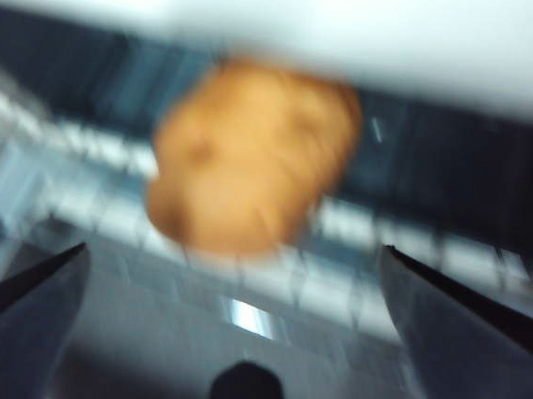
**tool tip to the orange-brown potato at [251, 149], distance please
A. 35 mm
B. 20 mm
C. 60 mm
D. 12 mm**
A

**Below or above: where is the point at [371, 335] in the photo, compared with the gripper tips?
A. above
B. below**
B

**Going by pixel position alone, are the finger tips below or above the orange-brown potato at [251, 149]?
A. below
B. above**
A

